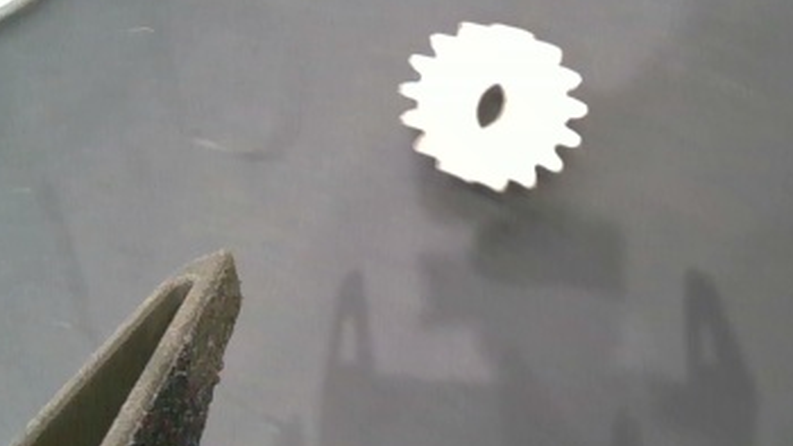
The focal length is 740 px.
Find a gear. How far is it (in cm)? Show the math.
Position in the image: (492, 114)
Edge pixels: (420, 81), (574, 132)
Span in the image = √((574 - 420)² + (132 - 81)²) = 162 px
True span ≈ 4.4 cm
Depth = focal length × true span / span in the image = 740 × 4.4 / 162 = 20.1 cm
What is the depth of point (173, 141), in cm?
23.1
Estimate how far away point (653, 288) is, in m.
0.221
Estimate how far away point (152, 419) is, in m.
0.091
